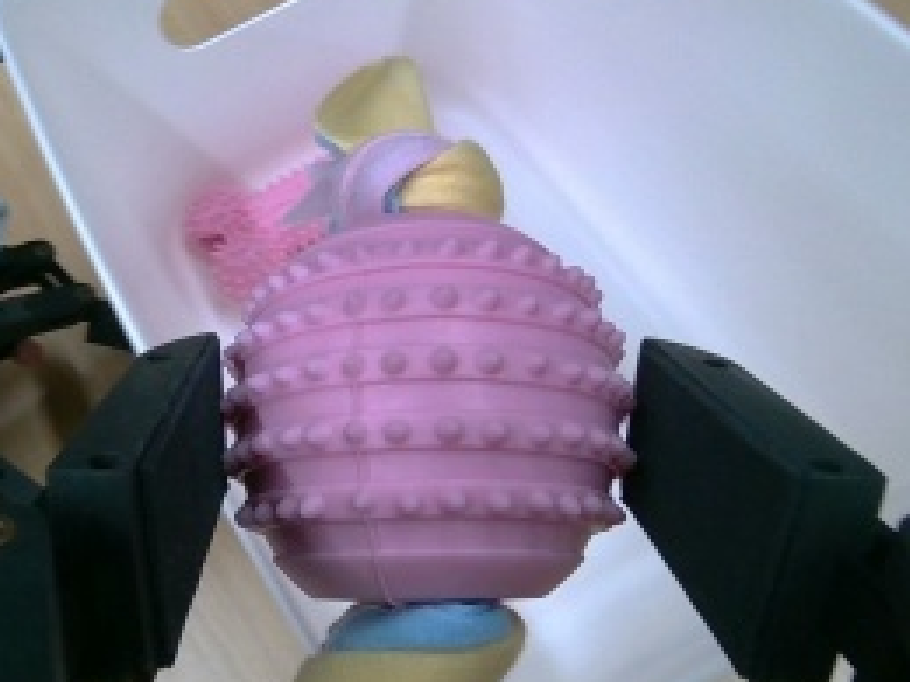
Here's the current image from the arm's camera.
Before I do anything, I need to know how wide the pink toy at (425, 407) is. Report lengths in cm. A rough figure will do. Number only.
5

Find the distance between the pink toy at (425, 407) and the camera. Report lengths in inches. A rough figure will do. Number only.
3

